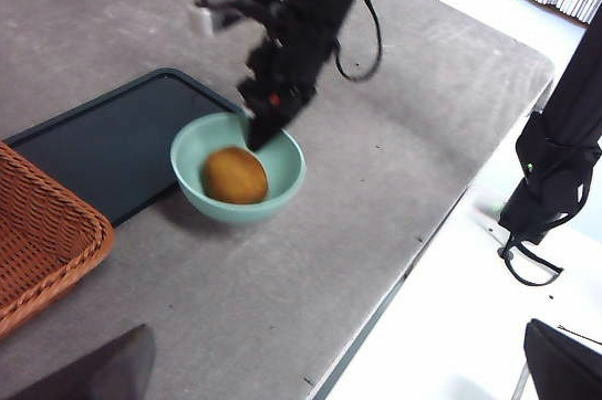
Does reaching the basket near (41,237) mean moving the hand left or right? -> left
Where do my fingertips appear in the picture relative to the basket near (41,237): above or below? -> below
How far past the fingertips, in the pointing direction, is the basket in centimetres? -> about 30.6cm
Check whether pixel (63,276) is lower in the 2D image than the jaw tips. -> no
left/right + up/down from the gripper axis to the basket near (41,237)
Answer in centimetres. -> left 26.6cm, then down 10.4cm
